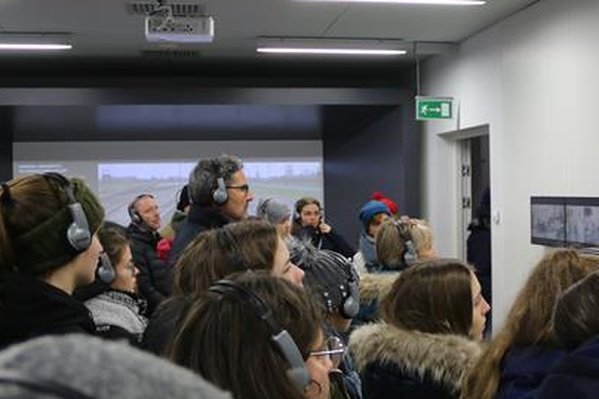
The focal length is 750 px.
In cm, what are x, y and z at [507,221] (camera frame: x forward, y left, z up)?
(737, -209, -22)

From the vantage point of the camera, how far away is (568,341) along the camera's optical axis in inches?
50.2

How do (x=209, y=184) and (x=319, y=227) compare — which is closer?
(x=209, y=184)

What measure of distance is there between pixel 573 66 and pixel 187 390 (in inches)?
237

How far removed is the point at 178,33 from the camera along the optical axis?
552 centimetres

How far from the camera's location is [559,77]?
6.19 metres

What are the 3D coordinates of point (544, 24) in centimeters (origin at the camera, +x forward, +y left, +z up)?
(641, -215, 154)

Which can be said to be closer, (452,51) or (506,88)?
(506,88)

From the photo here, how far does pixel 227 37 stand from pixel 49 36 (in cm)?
179

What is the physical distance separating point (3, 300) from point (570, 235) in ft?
16.4

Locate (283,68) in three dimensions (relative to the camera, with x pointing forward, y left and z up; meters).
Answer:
(10.38, 0.20, 1.78)

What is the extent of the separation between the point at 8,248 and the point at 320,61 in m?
8.28

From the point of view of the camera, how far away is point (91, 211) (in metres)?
2.08

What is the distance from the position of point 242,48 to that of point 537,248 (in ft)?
13.7

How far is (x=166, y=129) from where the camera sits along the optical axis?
11.3 m

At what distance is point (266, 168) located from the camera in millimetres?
11918

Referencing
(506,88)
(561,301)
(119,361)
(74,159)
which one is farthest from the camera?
(74,159)

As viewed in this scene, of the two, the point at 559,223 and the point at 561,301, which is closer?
the point at 561,301

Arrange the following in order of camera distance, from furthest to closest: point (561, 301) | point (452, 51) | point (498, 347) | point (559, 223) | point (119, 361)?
point (452, 51), point (559, 223), point (498, 347), point (561, 301), point (119, 361)

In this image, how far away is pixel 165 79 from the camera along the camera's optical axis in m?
10.7

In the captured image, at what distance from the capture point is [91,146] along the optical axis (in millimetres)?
11788

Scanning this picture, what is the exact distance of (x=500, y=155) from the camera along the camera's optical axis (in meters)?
7.48

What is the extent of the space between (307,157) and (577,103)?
6555 millimetres
